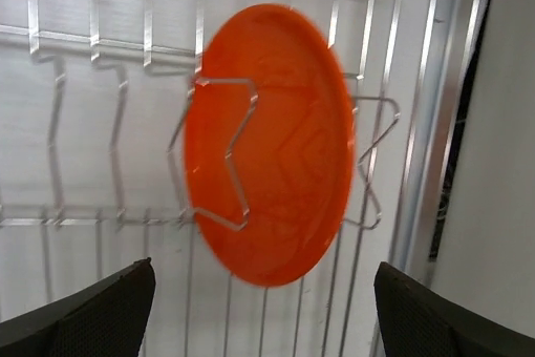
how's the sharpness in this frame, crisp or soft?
a bit soft and grainy
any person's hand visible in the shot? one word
No
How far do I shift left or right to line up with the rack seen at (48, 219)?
left 0.151 m
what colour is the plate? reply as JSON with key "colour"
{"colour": "orange"}
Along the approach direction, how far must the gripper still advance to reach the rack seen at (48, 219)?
approx. 0.094 m
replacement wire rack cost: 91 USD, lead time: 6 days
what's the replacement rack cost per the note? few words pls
91 USD
